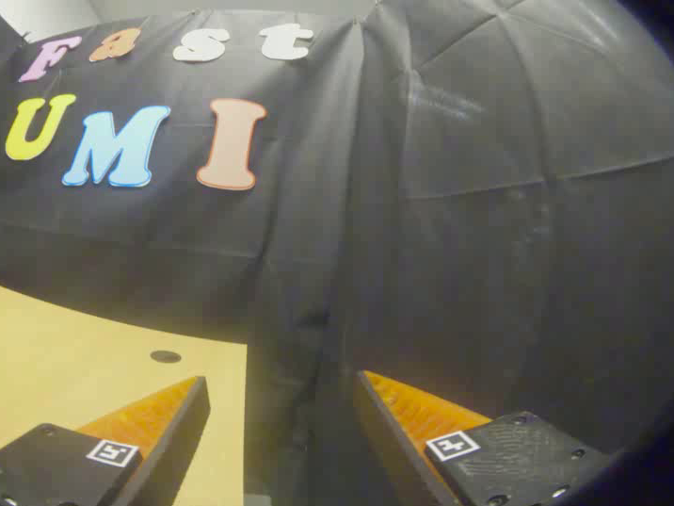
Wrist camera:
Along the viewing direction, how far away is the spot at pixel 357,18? 91.4 centimetres
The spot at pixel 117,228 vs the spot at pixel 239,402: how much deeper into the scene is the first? 30.4 centimetres
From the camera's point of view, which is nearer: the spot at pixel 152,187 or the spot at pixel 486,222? the spot at pixel 486,222
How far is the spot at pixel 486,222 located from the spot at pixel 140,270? 79.6 centimetres
